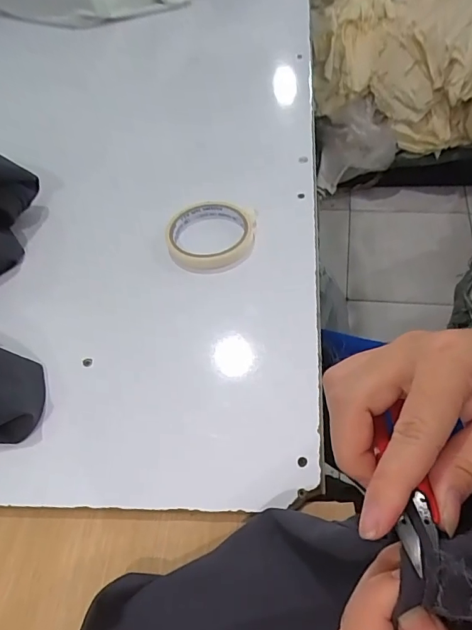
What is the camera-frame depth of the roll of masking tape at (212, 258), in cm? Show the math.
Edge pixels: (166, 237), (254, 237)
Real span across the view ≈ 9.5 cm
Span in the image = 254 − 166 = 88 px
Focal length ≈ 460 px
Distance = focal length × real span ÷ span in the image = 460 × 9.5 ÷ 88 = 49.7 cm
